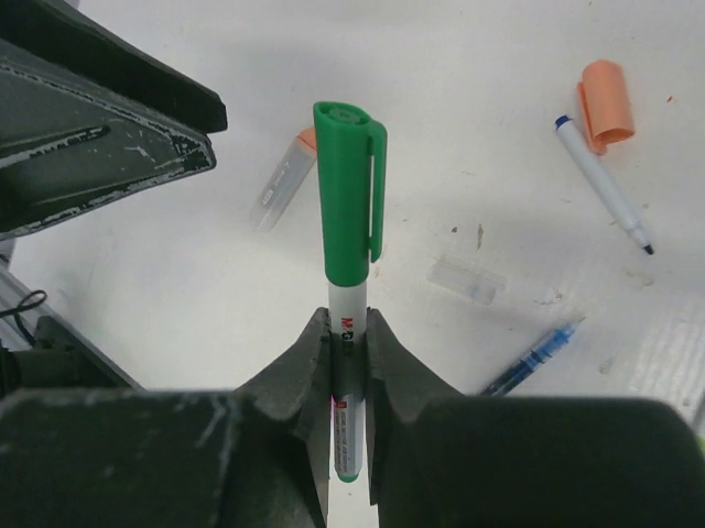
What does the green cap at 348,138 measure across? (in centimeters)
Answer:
1.4 centimeters.
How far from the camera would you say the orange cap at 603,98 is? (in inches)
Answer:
8.5 inches.
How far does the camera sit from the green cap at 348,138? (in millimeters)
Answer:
83 millimeters.
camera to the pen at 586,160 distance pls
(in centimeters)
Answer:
22.8 centimeters.
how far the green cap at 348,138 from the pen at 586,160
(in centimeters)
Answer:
19.5 centimeters.
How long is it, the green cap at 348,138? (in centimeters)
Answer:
4.1 centimeters.
